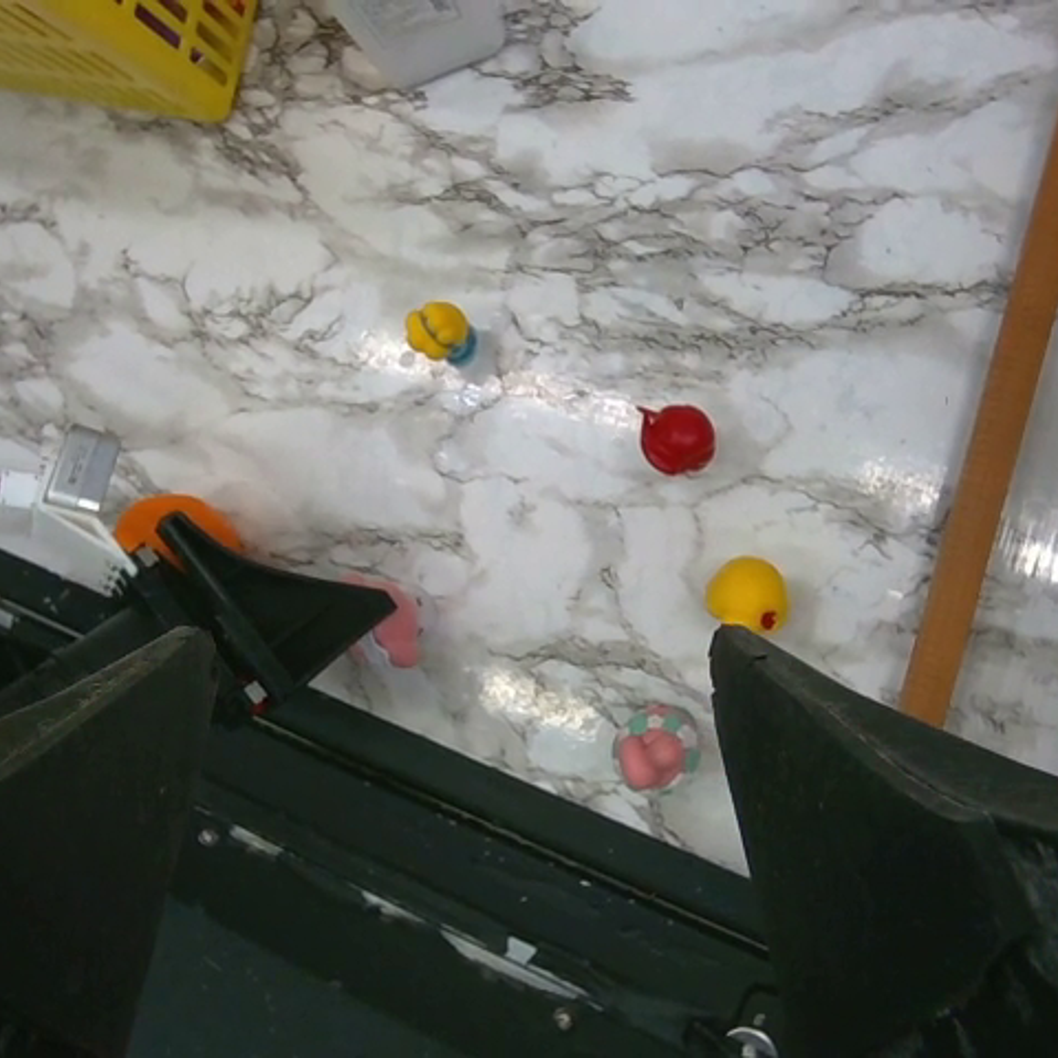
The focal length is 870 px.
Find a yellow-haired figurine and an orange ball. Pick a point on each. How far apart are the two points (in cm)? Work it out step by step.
Yellow-haired figurine: at (439, 331), depth: about 45.0 cm
Orange ball: at (137, 523), depth: about 48.5 cm
Gap in the image plane: about 19.8 cm
Depth gap = 48.5 - 45.0 = 3.5 cm
Distance = sqrt(gap in the image plane^2 + depth gap^2) = sqrt(19.8^2 + 3.5^2) = 20.1 cm
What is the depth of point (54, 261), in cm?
59.0
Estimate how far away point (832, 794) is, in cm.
9.6
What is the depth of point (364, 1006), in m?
0.506
